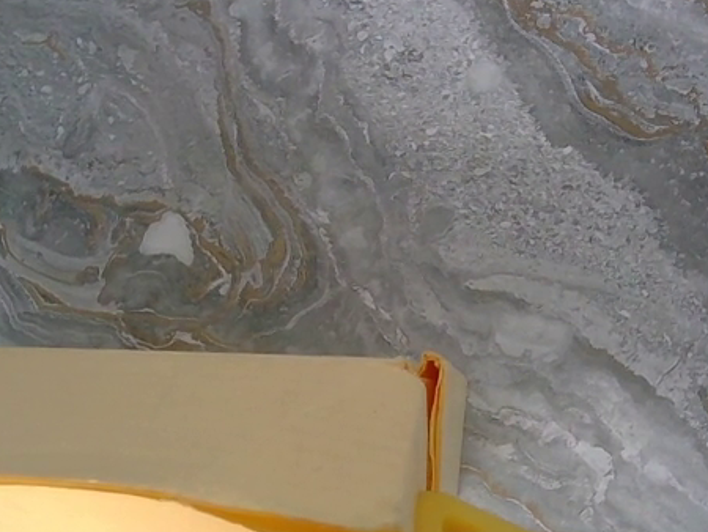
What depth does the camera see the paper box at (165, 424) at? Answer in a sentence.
That's 0.093 metres.

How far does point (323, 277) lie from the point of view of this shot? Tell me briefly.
Maybe 0.216 metres.

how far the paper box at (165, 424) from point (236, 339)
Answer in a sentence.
That's roughly 0.126 metres.

